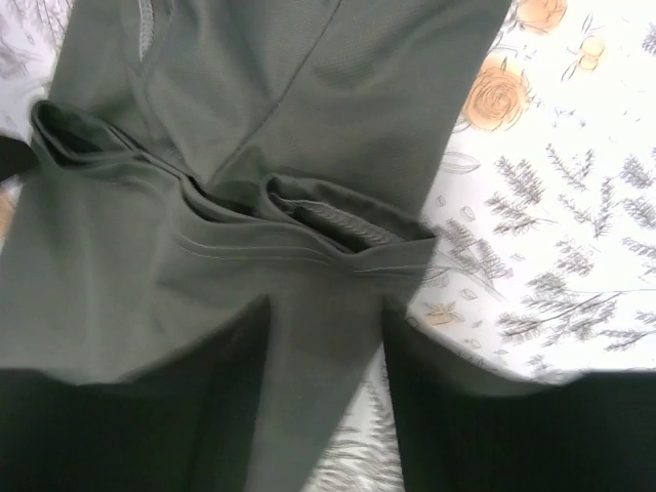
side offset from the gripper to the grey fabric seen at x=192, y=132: Left 5.6 centimeters
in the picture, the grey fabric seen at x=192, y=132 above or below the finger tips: Above
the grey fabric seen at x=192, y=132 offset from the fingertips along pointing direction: 6.5 centimeters
